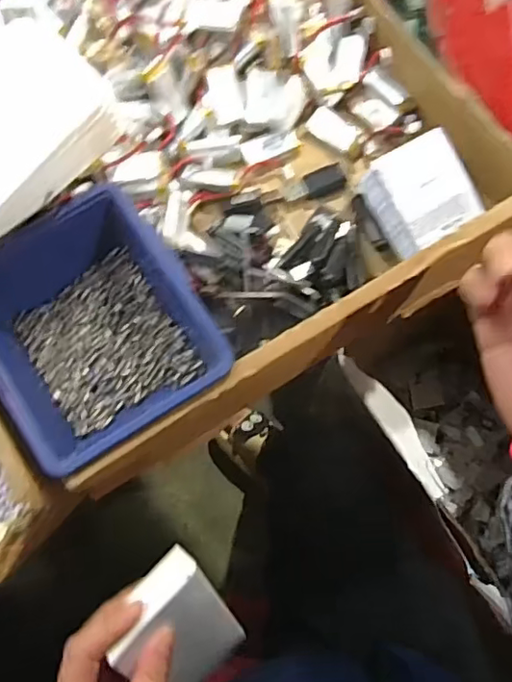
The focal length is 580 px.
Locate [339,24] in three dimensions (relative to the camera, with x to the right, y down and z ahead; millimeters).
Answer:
(58, -222, 438)

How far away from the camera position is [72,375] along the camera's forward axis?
0.374m

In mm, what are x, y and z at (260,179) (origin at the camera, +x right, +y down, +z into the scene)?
(2, -115, 433)

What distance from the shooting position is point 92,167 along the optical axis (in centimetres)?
39.0

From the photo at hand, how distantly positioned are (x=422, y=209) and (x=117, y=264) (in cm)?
20.2

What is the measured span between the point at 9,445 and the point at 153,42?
285 mm

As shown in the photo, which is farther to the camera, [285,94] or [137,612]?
[285,94]

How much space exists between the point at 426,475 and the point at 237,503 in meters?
0.456

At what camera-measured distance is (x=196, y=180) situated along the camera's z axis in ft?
1.376

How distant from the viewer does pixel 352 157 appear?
434 millimetres

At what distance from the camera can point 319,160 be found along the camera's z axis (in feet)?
1.420

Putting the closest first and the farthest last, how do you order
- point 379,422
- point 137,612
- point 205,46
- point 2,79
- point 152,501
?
1. point 137,612
2. point 2,79
3. point 205,46
4. point 379,422
5. point 152,501

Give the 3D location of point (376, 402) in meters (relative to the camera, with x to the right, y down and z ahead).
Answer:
(0.157, 0.082, 0.767)

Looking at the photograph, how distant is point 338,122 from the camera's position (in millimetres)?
435

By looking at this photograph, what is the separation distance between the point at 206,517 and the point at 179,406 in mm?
806

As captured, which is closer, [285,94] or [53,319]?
[53,319]

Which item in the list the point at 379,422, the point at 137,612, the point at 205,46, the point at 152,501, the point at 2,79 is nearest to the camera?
the point at 137,612

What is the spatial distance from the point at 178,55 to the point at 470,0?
0.199 m

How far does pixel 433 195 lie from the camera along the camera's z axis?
0.396m

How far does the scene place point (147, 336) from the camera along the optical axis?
38.0cm

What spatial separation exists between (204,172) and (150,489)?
78.9 cm

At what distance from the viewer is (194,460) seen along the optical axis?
1116 mm

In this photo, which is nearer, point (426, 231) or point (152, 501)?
point (426, 231)
